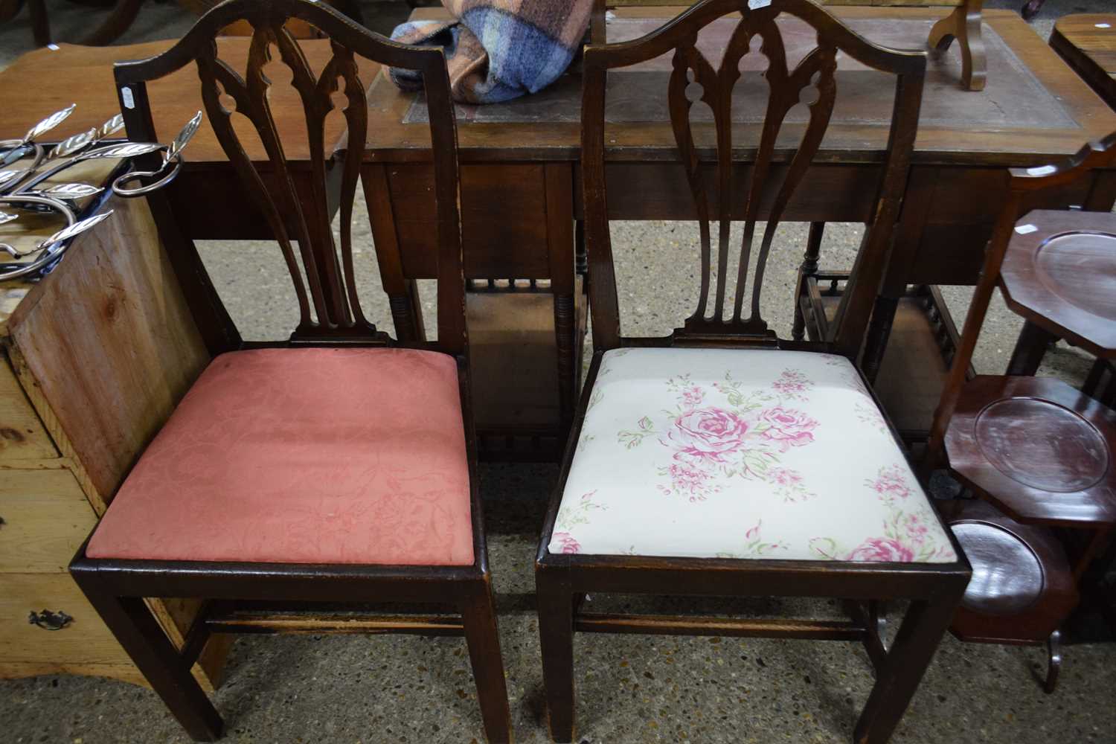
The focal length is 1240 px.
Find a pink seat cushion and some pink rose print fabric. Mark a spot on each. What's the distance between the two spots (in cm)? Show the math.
Pink seat cushion: pixel (303, 465), depth ~ 152.8 cm
Pink rose print fabric: pixel (740, 463), depth ~ 151.4 cm
Offset in the image plane ~ 53.7 cm
Depth offset = 152.8 - 151.4 = 1.4 cm
Total distance = sqrt(offset in the image plane**2 + depth offset**2) = sqrt(53.7**2 + 1.4**2) = 53.7 cm
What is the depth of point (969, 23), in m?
1.790
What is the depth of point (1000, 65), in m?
1.870
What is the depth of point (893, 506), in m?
1.463
